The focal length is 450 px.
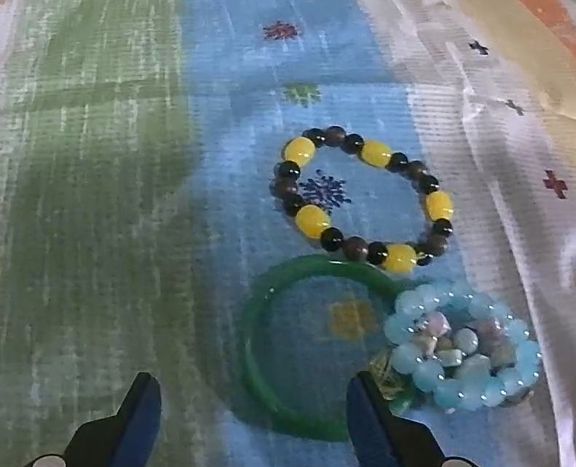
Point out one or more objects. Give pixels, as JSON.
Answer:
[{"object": "green bangle", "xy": [255, 341]}]

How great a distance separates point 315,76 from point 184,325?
0.151 m

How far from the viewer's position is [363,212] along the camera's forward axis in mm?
199

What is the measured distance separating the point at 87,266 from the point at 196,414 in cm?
7.2

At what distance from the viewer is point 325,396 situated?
0.517 ft

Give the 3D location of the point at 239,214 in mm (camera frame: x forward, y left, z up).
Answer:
(187, 20, 8)

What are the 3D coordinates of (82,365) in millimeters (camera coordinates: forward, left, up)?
(143, 73, -46)

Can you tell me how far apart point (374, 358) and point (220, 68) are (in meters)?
0.165

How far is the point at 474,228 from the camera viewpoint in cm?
20.5

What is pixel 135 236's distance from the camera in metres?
0.174

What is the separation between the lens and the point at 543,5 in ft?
1.265

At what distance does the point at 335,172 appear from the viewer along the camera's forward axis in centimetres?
20.7

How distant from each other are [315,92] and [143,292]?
13.6cm

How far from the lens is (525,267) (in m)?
0.201

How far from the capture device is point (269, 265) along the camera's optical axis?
0.588 feet

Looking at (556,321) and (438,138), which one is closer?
(556,321)

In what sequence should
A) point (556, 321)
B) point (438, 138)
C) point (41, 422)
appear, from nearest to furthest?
point (41, 422)
point (556, 321)
point (438, 138)

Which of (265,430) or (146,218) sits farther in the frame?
(146,218)
